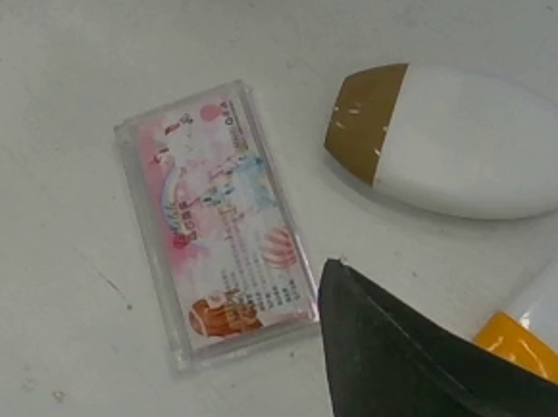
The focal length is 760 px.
<question>the depth at pixel (181, 308), in metres?</question>
<answer>0.306</answer>
<question>Length of the straight line joining pixel (181, 308) and pixel (176, 223), in metres?</question>
<answer>0.037</answer>
<question>Would you say pixel (295, 150) or pixel (391, 321) is farther from the camera?</question>
<answer>pixel (295, 150)</answer>
<question>What's the z-distance of pixel (122, 394) from the camera, in metres?</question>
<answer>0.310</answer>
<question>depth of pixel (176, 223)
Answer in metres.</question>
<answer>0.318</answer>
<question>How far away from the viewer does pixel (52, 85) sit, in metres?</question>
<answer>0.366</answer>
<question>Given 0.2 m, is pixel (397, 412) nearer the camera than that?</question>
<answer>Yes.</answer>
